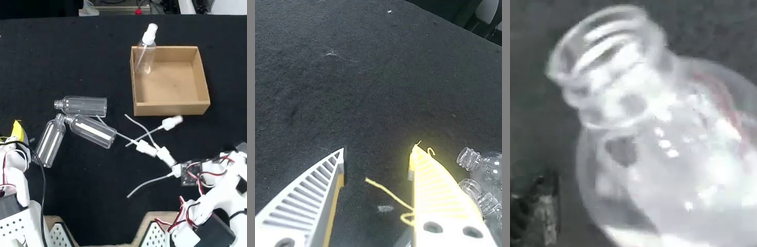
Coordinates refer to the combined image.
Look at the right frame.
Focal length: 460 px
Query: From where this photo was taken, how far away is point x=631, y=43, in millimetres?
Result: 102 millimetres
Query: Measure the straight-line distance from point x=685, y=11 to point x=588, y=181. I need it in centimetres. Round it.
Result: 5 centimetres
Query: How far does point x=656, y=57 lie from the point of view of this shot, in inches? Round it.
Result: 4 inches
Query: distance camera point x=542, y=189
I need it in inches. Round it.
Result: 5 inches
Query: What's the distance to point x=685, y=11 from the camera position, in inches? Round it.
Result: 4 inches
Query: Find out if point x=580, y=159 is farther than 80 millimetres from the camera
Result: yes
